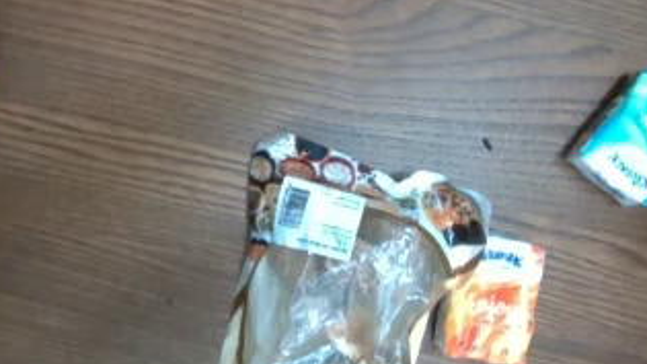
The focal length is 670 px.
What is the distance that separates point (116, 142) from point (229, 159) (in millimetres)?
67

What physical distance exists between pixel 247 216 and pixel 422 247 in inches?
4.15

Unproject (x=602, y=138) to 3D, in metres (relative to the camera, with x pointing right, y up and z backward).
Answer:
(0.170, 0.026, -0.410)

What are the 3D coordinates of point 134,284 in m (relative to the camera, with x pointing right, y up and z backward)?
(-0.113, -0.061, -0.394)

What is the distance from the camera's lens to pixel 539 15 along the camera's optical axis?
1.405 feet

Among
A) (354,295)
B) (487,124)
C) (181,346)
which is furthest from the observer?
(487,124)

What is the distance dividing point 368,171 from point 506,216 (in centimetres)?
9.3

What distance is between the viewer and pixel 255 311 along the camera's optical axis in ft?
1.25

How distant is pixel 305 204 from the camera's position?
38.0 centimetres

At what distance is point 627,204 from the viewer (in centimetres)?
42.9

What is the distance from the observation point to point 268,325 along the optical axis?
37.6 centimetres

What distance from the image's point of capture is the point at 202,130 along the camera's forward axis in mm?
401

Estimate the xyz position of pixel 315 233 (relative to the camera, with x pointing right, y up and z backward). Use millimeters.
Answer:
(-5, -29, -375)

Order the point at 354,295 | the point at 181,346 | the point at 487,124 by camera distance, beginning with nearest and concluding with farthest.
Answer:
1. the point at 354,295
2. the point at 181,346
3. the point at 487,124

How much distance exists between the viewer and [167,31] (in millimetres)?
402

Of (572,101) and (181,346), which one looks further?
(572,101)

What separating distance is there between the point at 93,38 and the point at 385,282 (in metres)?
0.22

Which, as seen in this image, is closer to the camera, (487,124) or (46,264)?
(46,264)

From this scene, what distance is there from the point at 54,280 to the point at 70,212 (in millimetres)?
41

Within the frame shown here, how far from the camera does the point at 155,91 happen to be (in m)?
0.40

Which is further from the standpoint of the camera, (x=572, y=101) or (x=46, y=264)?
(x=572, y=101)

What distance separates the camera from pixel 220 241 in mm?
400

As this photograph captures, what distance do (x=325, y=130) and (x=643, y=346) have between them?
247 mm
